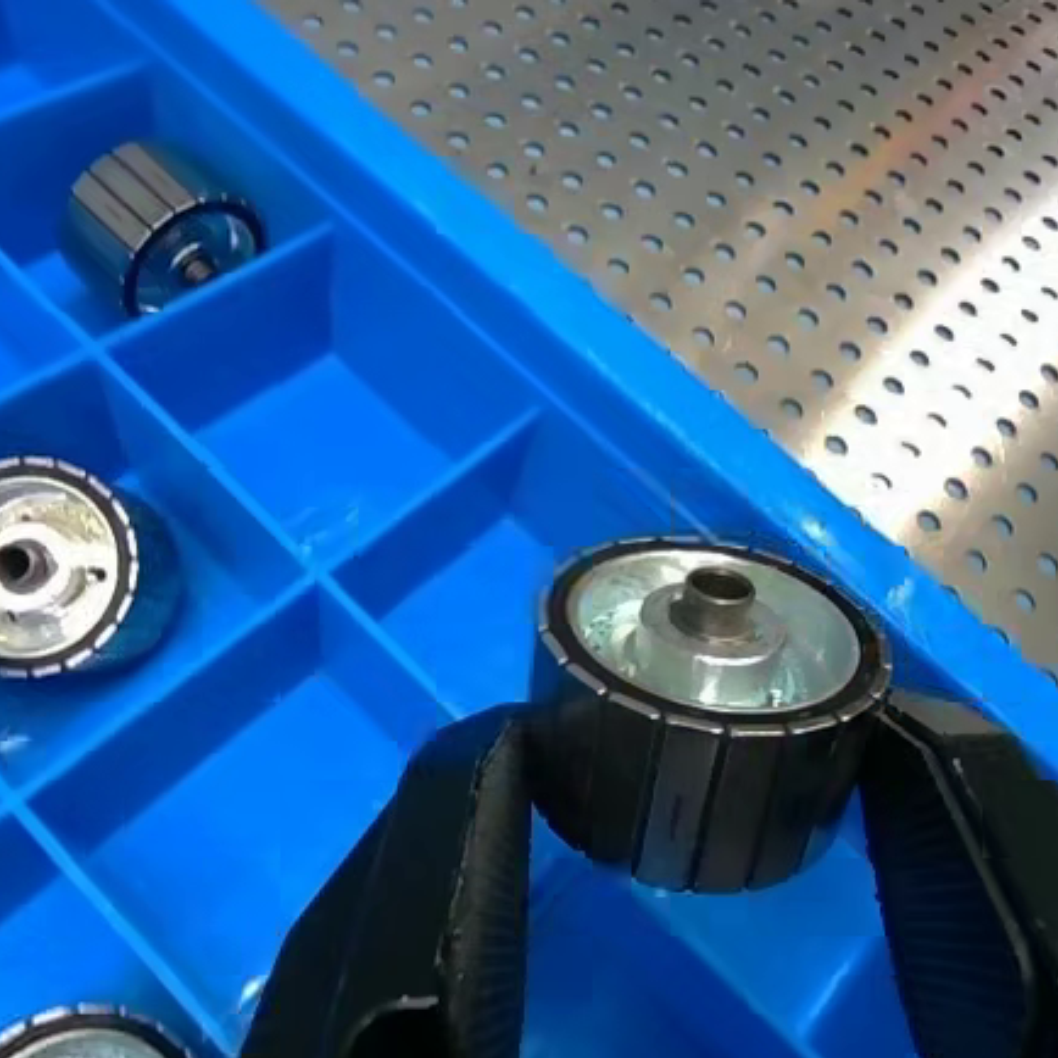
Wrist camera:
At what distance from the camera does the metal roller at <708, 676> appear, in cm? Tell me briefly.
The range from the camera to the metal roller at <708, 676> is 9.3cm.
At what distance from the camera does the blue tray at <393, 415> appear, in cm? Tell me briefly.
The range from the camera to the blue tray at <393, 415> is 21.3cm.
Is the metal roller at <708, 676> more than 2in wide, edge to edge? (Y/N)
N
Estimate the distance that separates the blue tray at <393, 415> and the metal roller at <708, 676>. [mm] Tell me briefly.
The 3D distance between the blue tray at <393, 415> and the metal roller at <708, 676> comes to 140mm.
